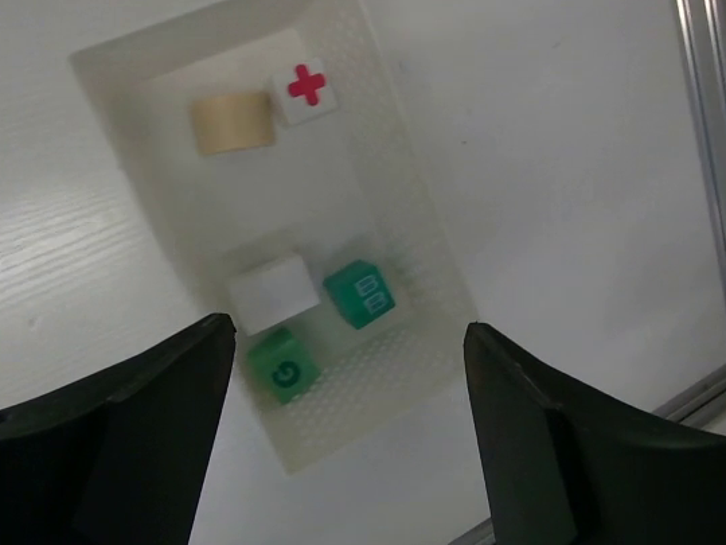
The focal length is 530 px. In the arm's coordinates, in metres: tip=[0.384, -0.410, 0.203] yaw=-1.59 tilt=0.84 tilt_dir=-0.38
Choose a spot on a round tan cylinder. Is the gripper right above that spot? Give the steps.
Round tan cylinder: pixel (233, 121)
Going straight down, the gripper lands at: (249, 267)
Offset right in the picture ≈ -0.010 m
Offset up in the picture ≈ 0.081 m
Picture right, in the arm's axes = (cos(yaw), sin(yaw)) = (cos(-1.59), sin(-1.59)) = (-0.019, -1.000)
Picture up, in the arm's axes = (-sin(yaw), cos(yaw)) = (1.000, -0.019)
Move = offset right · picture right + offset up · picture up = -0.010 · (-0.019, -1.000) + 0.081 · (1.000, -0.019) = (0.081, 0.008) m
Target = tip + move = (0.384, -0.410) + (0.081, 0.008) = (0.465, -0.402) m
Distance to move = √(0.081² + 0.008²) = 0.081 m
Lined up (within 0.02 m)? 0.081 ≥ 0.02, so no
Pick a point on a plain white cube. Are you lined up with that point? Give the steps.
Plain white cube: pixel (270, 295)
Going straight down, the gripper lands at: (249, 267)
Offset right in the picture ≈ 0.010 m
Offset up in the picture ≈ -0.015 m
Picture right, in the arm's axes = (cos(yaw), sin(yaw)) = (cos(-1.59), sin(-1.59)) = (-0.019, -1.000)
Picture up, in the arm's axes = (-sin(yaw), cos(yaw)) = (1.000, -0.019)
Move = offset right · picture right + offset up · picture up = 0.010 · (-0.019, -1.000) + (-0.015) · (1.000, -0.019) = (-0.015, -0.010) m
Target = tip + move = (0.384, -0.410) + (-0.015, -0.010) = (0.369, -0.420) m
Distance to move = √((-0.015)² + (-0.010)²) = 0.018 m
Lined up (within 0.02 m)? 0.018 < 0.02, so yes
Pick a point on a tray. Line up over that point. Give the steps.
Tray: pixel (406, 199)
Going straight down, the gripper lands at: (249, 267)
Offset right in the picture ≈ 0.077 m
Offset up in the picture ≈ 0.039 m
Picture right, in the arm's axes = (cos(yaw), sin(yaw)) = (cos(-1.59), sin(-1.59)) = (-0.019, -1.000)
Picture up, in the arm's axes = (-sin(yaw), cos(yaw)) = (1.000, -0.019)
Move = offset right · picture right + offset up · picture up = 0.077 · (-0.019, -1.000) + 0.039 · (1.000, -0.019) = (0.038, -0.078) m
Target = tip + move = (0.384, -0.410) + (0.038, -0.078) = (0.422, -0.488) m
Distance to move = √(0.038² + (-0.078)²) = 0.087 m
Lined up before the move (within 0.02 m)? 0.087 ≥ 0.02, so no
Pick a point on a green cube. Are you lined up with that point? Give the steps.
Green cube: pixel (284, 365)
Going straight down, the gripper lands at: (249, 267)
Offset right in the picture ≈ 0.016 m
Offset up in the picture ≈ -0.056 m
Picture right, in the arm's axes = (cos(yaw), sin(yaw)) = (cos(-1.59), sin(-1.59)) = (-0.019, -1.000)
Picture up, in the arm's axes = (-sin(yaw), cos(yaw)) = (1.000, -0.019)
Move = offset right · picture right + offset up · picture up = 0.016 · (-0.019, -1.000) + (-0.056) · (1.000, -0.019) = (-0.056, -0.015) m
Target = tip + move = (0.384, -0.410) + (-0.056, -0.015) = (0.328, -0.425) m
Distance to move = √((-0.056)² + (-0.015)²) = 0.058 m
Lined up (within 0.02 m)? 0.058 ≥ 0.02, so no
